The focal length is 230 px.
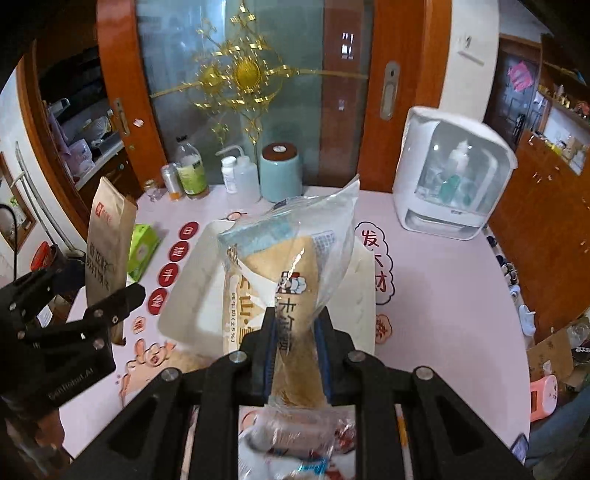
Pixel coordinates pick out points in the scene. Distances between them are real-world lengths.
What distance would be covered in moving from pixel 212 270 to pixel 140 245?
196 mm

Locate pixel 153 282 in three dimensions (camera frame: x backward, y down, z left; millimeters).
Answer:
(-434, 64, 321)

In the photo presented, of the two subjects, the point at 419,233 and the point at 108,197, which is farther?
the point at 419,233

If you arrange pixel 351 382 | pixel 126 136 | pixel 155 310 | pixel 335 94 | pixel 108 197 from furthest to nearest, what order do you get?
pixel 126 136
pixel 335 94
pixel 155 310
pixel 108 197
pixel 351 382

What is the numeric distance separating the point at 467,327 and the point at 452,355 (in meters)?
0.080

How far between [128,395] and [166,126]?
27.86 inches

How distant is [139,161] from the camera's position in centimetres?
61.8

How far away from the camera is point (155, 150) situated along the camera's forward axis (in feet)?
1.858

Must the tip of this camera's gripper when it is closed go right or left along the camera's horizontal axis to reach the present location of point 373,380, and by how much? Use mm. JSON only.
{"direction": "right", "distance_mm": 24}

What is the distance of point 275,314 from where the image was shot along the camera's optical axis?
0.116m

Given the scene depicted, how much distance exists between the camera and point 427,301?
15.82 inches

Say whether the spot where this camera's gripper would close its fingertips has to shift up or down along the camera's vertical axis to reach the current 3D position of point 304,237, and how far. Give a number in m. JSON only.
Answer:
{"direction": "up", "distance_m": 0.046}

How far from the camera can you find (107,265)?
11.8cm

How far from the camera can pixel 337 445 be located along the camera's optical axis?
0.810 feet

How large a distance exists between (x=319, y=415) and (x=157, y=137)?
0.789 m

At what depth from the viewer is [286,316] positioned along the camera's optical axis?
0.116 metres

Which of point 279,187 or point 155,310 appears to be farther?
point 279,187

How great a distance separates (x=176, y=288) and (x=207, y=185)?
0.388m

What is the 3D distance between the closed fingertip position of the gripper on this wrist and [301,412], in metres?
0.205

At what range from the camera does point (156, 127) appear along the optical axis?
1.697ft

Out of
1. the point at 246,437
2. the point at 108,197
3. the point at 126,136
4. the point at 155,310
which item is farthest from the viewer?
the point at 126,136

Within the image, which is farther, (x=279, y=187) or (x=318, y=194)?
(x=318, y=194)

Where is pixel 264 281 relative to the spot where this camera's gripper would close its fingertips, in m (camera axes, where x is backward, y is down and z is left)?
(-0.013, -0.019, 0.021)

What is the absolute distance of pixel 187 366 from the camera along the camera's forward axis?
312 mm

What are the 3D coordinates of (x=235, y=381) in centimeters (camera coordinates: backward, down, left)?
(-6.8, 4.5, 2.1)

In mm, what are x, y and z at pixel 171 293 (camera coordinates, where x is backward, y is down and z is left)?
(-322, 64, 201)

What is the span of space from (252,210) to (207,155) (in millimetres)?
259
